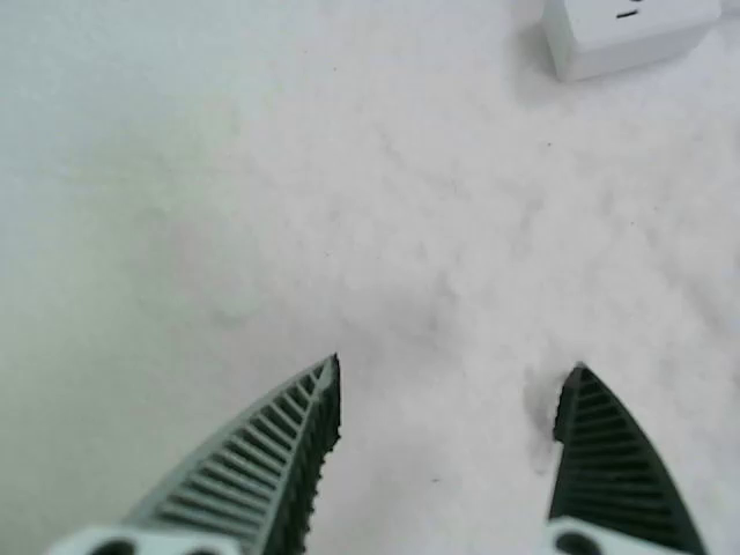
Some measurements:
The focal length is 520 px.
<question>I want to know how far the point at (409,101) is from the camera.</question>
<answer>Somewhere near 19.5 centimetres.</answer>
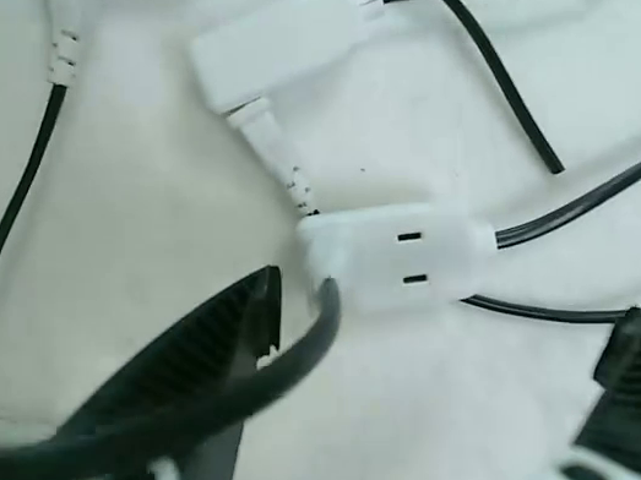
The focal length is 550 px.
<question>I want to know how far the point at (379,53) is from the camera.</question>
<answer>Somewhere near 17.4 centimetres.</answer>
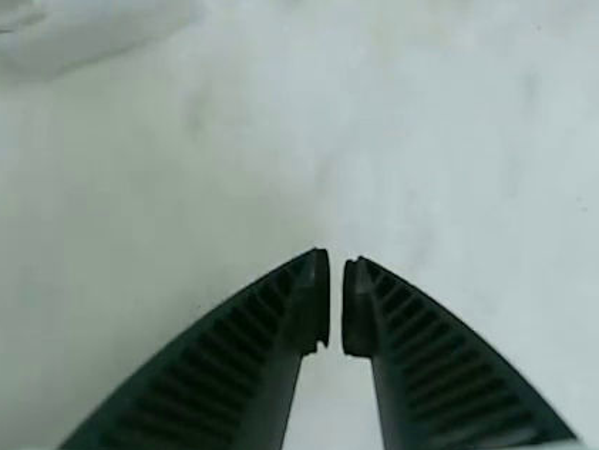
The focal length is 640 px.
<question>I want to know how far the point at (2,398) is from the camera.</question>
<answer>Somewhere near 15.5 centimetres.</answer>
